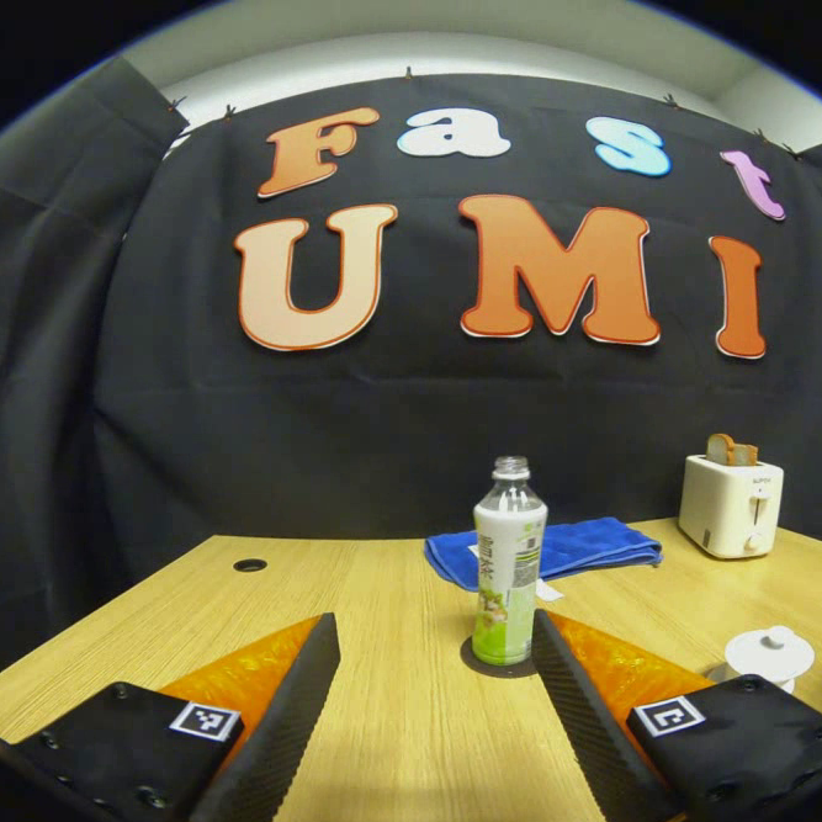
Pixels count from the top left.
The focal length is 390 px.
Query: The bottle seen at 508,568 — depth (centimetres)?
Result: Maybe 31.7 centimetres.
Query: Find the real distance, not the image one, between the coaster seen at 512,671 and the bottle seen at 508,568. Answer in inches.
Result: roughly 5.3 inches
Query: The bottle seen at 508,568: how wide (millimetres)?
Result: Probably around 55 millimetres.
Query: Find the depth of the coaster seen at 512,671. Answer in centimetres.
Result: 33.0 centimetres.
